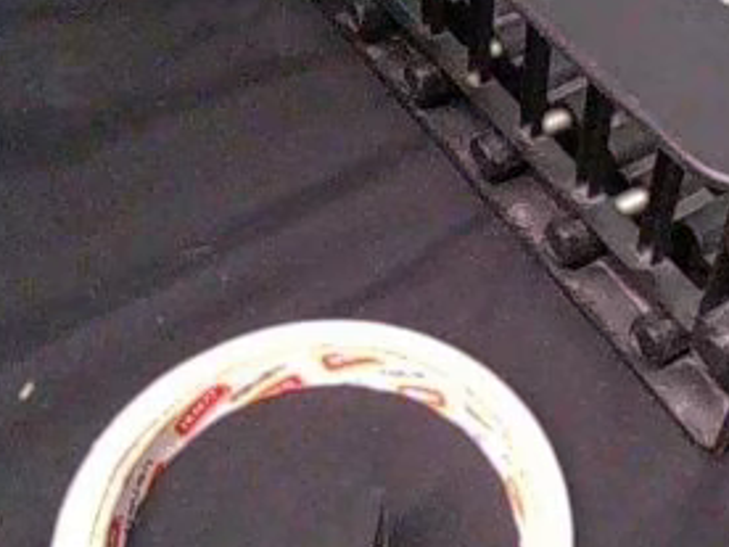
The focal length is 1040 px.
1. I need the actual distance from point (96,83) to point (379,51), not the on-screen one. In inches, please.
3.0 in
2. How far away from the viewer does point (96,83) sit? In inches, please.
11.6 in
3. What's the z-distance of point (379,51) from the camera? In inches, please.
11.5 in
4. Verify: point (9,410) has smaller depth from the camera than point (532,511).
Nope
5. Tell me the distance from the viewpoint to point (114,276). In inches, please.
9.9 in
6. Quick one: depth of point (379,59)? In inches, please.
11.5 in
